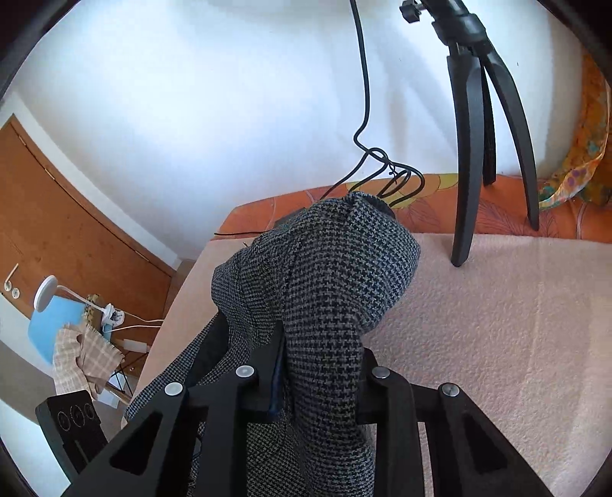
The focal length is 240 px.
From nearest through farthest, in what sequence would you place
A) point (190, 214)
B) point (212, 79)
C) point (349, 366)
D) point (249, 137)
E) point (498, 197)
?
point (349, 366) → point (498, 197) → point (212, 79) → point (249, 137) → point (190, 214)

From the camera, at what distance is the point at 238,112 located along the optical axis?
287 mm

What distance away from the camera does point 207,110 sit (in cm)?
29.5

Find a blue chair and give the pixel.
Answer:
(54, 317)

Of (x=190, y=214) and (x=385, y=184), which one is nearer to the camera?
(x=385, y=184)

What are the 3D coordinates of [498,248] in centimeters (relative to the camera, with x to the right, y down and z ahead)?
(17.4, -1.6, 16.0)

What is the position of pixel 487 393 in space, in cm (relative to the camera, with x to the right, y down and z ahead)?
(12.8, 9.0, 11.1)

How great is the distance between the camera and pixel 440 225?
210 mm

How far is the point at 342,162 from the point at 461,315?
0.856 feet

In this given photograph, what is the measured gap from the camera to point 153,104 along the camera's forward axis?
0.300 m

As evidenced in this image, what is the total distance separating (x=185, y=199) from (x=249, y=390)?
27.74 inches

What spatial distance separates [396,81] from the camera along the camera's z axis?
6.91 inches

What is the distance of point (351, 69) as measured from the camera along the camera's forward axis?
7.15 inches

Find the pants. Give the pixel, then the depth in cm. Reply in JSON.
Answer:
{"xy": [325, 275], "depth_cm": 10.1}

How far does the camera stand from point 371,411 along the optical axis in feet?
0.217

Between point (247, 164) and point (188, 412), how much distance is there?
42.0cm

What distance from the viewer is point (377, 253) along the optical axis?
9.7cm

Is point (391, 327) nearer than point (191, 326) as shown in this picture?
Yes

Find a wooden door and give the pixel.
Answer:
(57, 214)

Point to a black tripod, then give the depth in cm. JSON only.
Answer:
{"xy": [474, 153], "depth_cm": 11.5}

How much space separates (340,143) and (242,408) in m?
0.316
